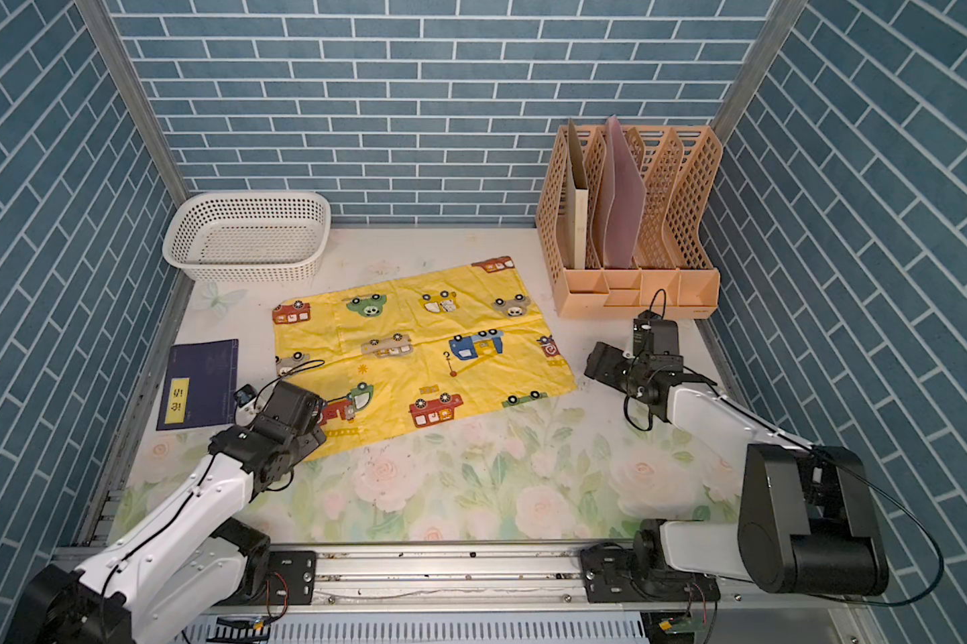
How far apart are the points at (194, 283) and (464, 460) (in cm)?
71.0
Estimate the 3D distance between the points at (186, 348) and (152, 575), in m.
0.62
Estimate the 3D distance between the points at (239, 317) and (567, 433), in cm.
70.6
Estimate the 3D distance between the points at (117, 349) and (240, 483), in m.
0.54
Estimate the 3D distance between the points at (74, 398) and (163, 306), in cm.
33.6
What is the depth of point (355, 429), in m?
0.90
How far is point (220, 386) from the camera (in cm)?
95.2
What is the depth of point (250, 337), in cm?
102.1
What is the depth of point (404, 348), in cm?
100.3
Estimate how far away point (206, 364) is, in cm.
98.1
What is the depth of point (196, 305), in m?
1.08
